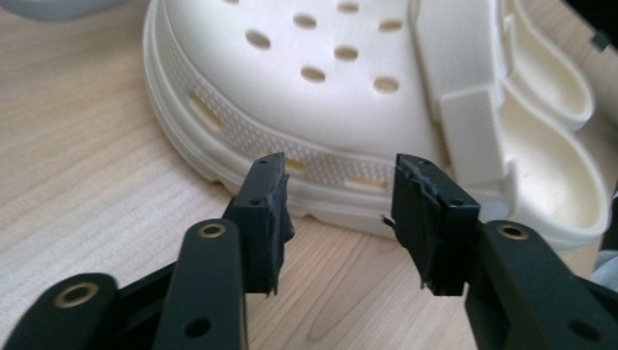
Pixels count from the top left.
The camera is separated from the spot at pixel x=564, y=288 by 5.6 cm.
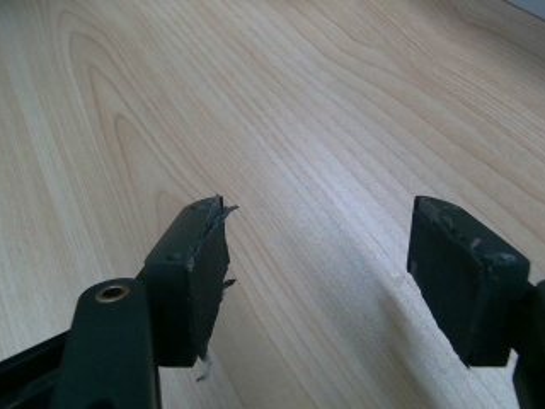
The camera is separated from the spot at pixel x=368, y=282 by 13.7 cm.
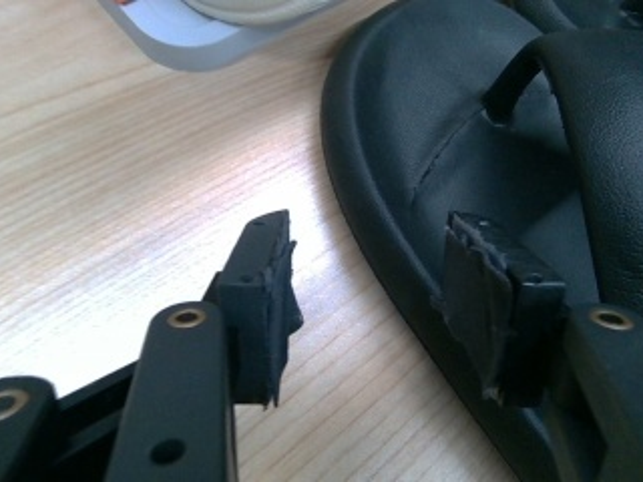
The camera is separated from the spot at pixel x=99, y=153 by 14.5 cm.
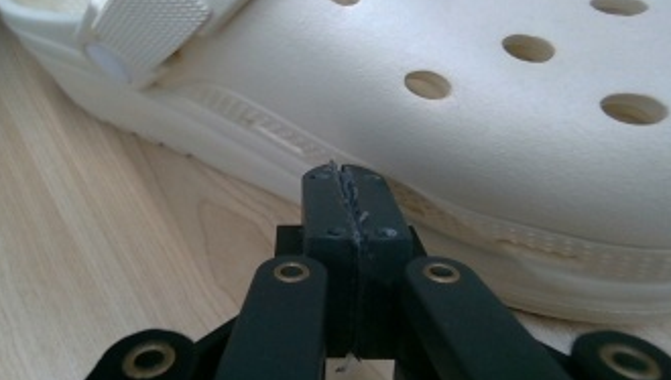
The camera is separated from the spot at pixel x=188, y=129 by 15.5 cm.
